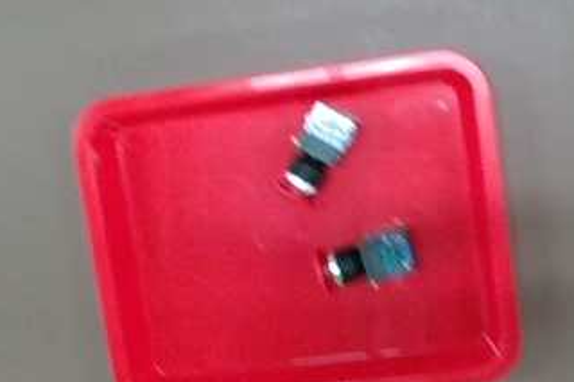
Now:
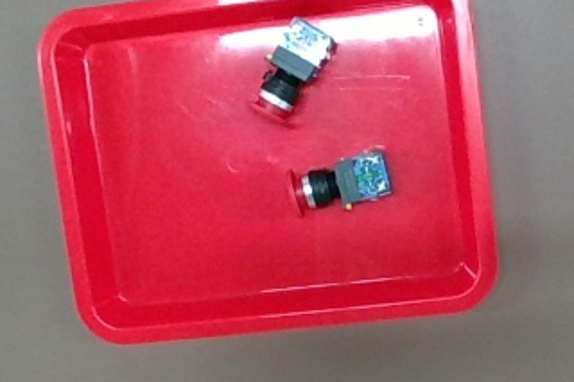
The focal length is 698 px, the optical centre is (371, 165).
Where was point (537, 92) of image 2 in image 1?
[557, 169]
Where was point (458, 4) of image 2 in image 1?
[478, 87]
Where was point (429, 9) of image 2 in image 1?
[450, 91]
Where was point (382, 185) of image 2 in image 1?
[407, 263]
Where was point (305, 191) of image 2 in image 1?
[331, 268]
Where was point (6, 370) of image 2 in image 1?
out of view
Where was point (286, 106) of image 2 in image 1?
[310, 189]
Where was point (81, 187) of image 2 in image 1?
[117, 268]
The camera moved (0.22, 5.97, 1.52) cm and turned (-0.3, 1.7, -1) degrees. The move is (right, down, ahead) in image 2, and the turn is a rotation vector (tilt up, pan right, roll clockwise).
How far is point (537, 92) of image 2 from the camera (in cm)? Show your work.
Same point in image 1: (557, 169)
Lens distortion: small
Without the rotation = (557, 169) rotated by (0.3, -1.7, 1) degrees = (535, 168)
Parallax in y = 168 - 92 = 76 px
Pixels from centre = 168 - 165 = 3 px
Depth = (focal length · move down - pixels from centre · move ahead) / parallax = (698 · 5.97 - 3 · 1.52) / 76 = (4167.06 - 4.56) / 76 = 4162.5 / 76 = 54.8 cm
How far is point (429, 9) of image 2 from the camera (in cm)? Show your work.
Same point in image 1: (450, 91)
Lens distortion: small
Without the rotation = (450, 91) rotated by (0.3, -1.7, 1) degrees = (430, 89)
Parallax in y = 89 - 9 = 80 px
Pixels from centre = 89 - 165 = -76 px
Depth = (focal length · move down - pixels from centre · move ahead) / parallax = (698 · 5.97 - (-76) · 1.52) / 80 = (4167.06 - (-115.52)) / 80 = 4282.58 / 80 = 53.5 cm
